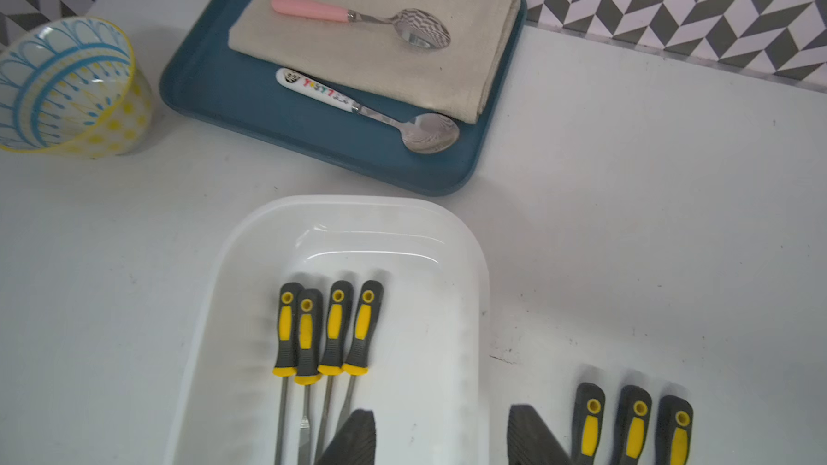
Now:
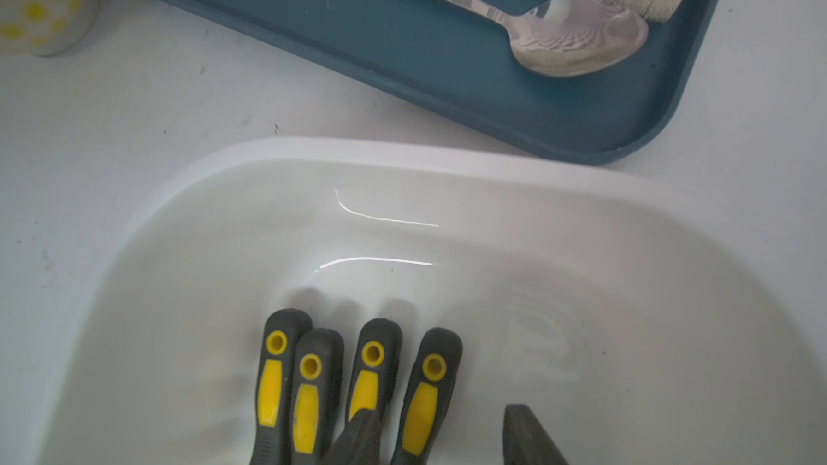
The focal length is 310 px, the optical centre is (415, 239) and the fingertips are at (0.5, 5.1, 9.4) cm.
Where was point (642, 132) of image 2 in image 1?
[462, 178]
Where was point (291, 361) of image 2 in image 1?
[296, 306]
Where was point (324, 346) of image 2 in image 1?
[313, 294]
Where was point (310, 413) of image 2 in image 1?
[307, 328]
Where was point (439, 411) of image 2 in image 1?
[373, 317]
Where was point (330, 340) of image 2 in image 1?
[315, 292]
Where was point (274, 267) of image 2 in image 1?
[283, 262]
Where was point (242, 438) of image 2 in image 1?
[265, 351]
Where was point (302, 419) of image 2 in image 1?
[303, 331]
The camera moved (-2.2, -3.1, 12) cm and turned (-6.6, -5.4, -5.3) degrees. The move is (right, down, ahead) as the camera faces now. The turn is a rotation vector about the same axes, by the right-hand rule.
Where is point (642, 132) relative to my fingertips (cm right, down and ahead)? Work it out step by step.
Match in image 1: (462, 178)
Lens distortion: small
Without the rotation = (462, 178) rotated by (6.6, 5.4, 5.3) degrees = (502, 145)
Shift in x = 502 - 642 = -140 px
Pixels from centre = 502 - 415 = 87 px
Depth = (focal length * move right - pixels from centre * move ahead) / shift = (310 * (-2.2) - 87 * 12) / (-140) = (-682 - 1044) / (-140) = -1726 / (-140) = 12.3 cm
Right of the camera ~ 9.0 cm
Down from the camera ~ -4.0 cm
From the fingertips = (right, down, depth) - fingertips = (9.0, -4.0, 12.3) - (0.5, 5.1, 9.4) = (8.5, -9.1, 2.9) cm
Between the fingers? no
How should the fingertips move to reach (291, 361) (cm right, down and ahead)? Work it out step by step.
Match in image 1: (296, 306)
Lens distortion: small
Without the rotation = (296, 306) rotated by (6.6, 5.4, 5.3) degrees = (326, 259)
Shift in y = 259 - 361 = -102 px
Pixels from centre = 259 - 239 = 20 px
Depth = (focal length * move down - pixels from centre * move ahead) / shift = (310 * (-3.1) - 20 * 12) / (-102) = (-961 - 240) / (-102) = -1201 / (-102) = 11.8 cm
Right of the camera ~ -4.8 cm
Down from the camera ~ 4.4 cm
From the fingertips = (right, down, depth) - fingertips = (-4.8, 4.4, 11.8) - (0.5, 5.1, 9.4) = (-5.3, -0.7, 2.4) cm
Between the fingers? no
